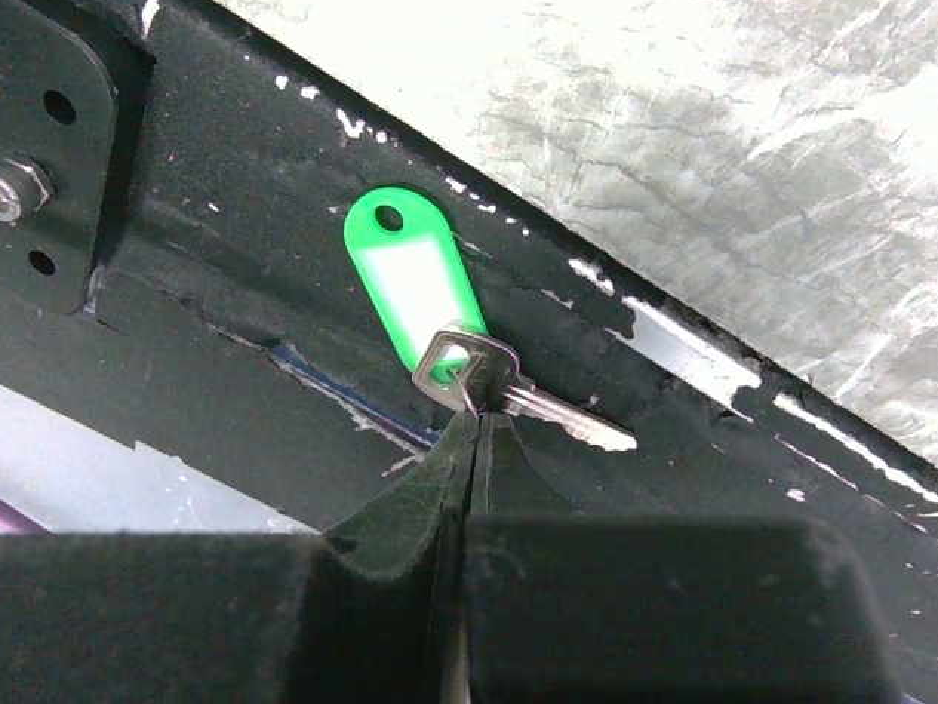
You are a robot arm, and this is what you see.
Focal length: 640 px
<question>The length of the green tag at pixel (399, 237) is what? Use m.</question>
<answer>Around 0.030 m long.</answer>
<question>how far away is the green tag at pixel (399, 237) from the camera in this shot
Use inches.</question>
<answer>I'd say 5.0 in.</answer>
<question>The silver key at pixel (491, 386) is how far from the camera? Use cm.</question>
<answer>I'd estimate 14.1 cm.</answer>
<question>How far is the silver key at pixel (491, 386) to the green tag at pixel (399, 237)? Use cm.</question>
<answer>~3.8 cm</answer>
